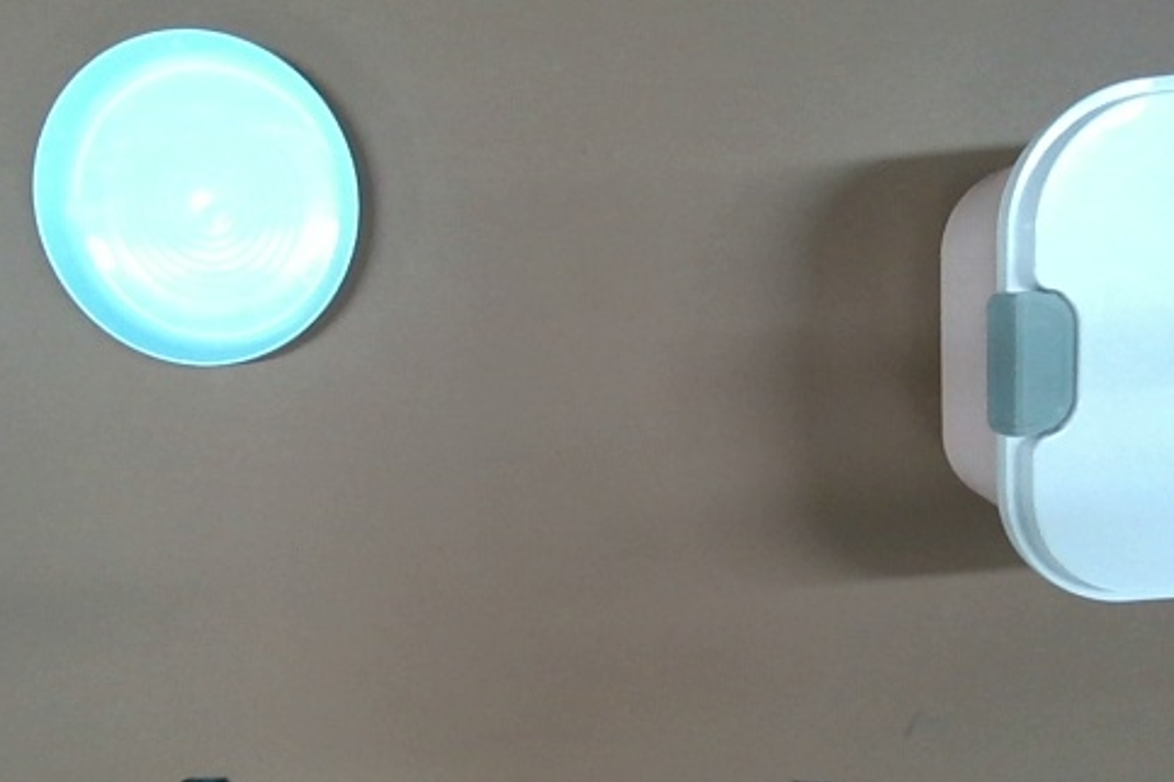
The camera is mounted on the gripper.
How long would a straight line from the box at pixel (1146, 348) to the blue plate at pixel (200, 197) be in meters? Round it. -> 0.50
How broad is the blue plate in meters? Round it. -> 0.19
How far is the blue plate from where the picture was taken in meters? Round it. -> 0.54
